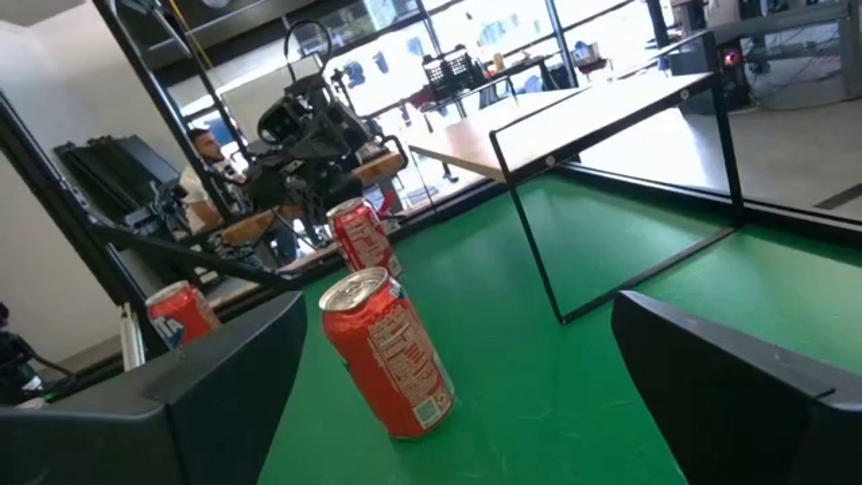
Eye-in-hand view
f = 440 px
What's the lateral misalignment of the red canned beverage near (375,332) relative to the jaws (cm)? left 4.9
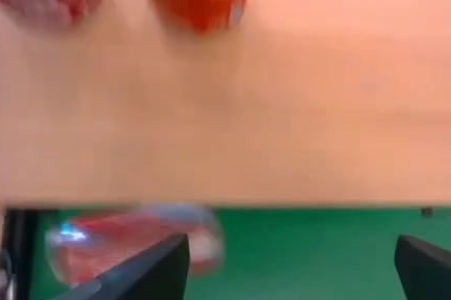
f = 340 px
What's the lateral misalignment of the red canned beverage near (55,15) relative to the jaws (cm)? left 13.9
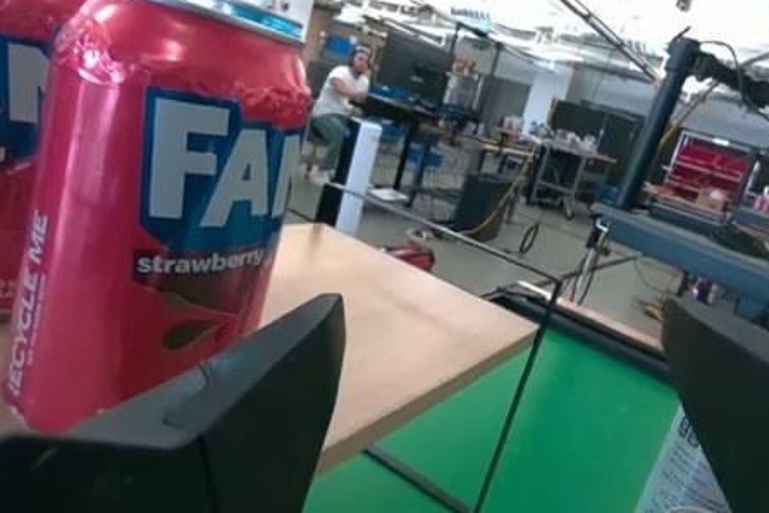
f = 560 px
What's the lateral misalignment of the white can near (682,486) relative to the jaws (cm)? right 8.6
